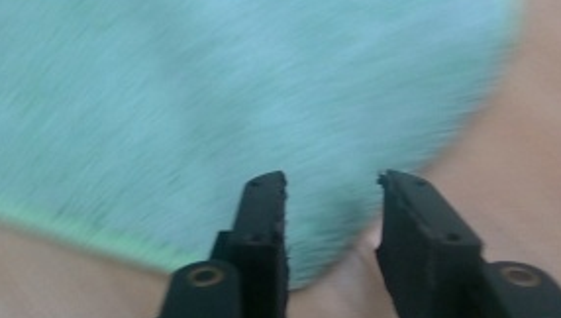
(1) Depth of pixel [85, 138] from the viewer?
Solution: 15.4 centimetres
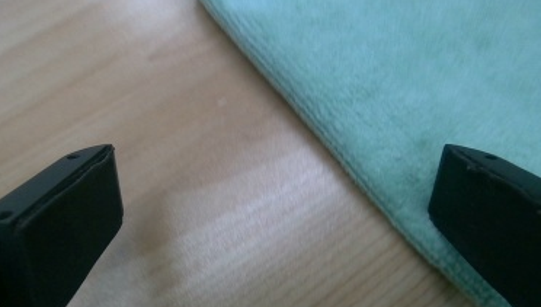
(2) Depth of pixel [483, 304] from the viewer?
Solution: 7.9 centimetres
